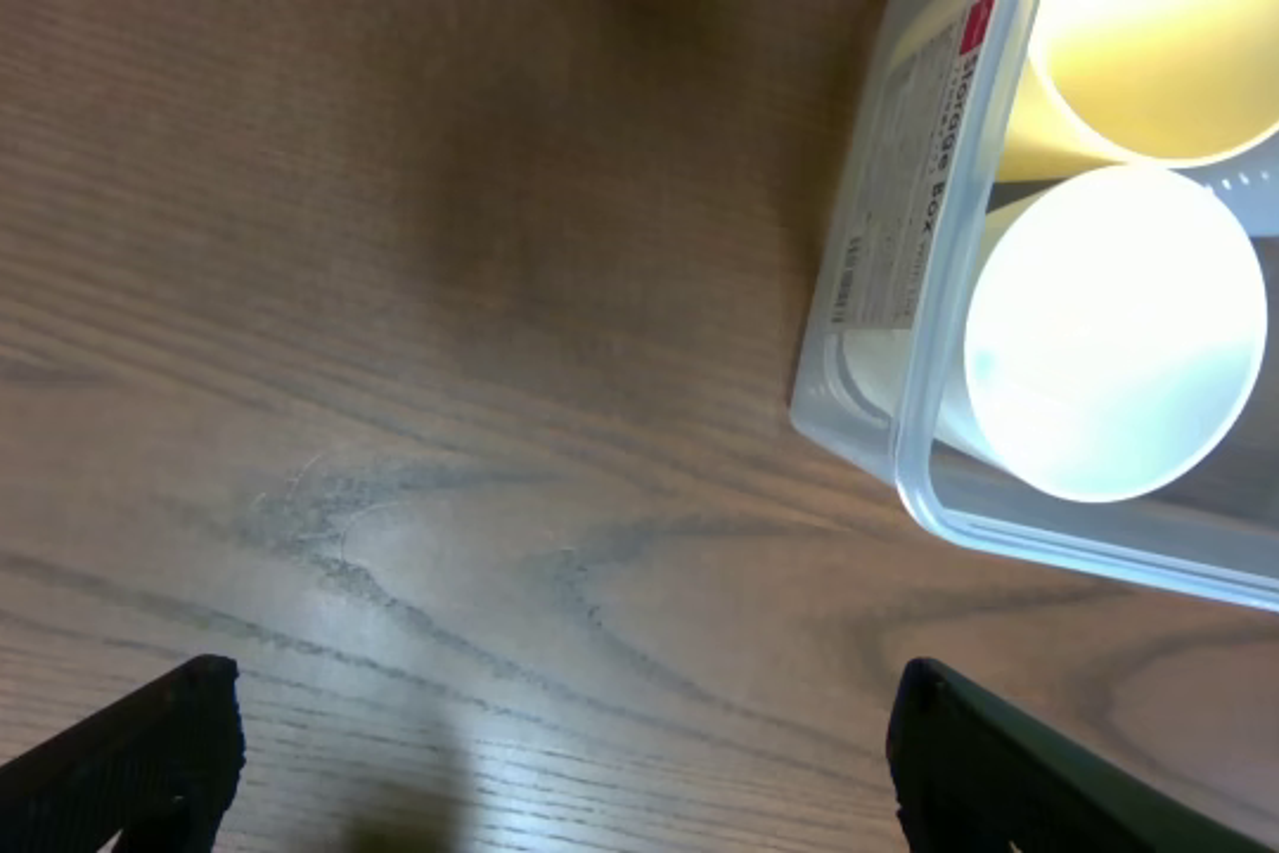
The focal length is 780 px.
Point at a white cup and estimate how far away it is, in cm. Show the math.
Position in the image: (1100, 382)
Edges: (1070, 499), (1155, 169)
Span in pixels = sqrt((1155 - 1070)^2 + (499 - 169)^2) = 341 px
True span: about 7.6 cm
Depth = focal length * true span / span in pixels = 780 * 7.6 / 341 = 17.4 cm
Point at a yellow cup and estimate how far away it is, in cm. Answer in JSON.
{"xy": [1161, 81], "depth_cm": 19.3}
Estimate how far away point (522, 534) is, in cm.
26.2
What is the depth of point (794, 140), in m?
0.25
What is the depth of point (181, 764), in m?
0.08
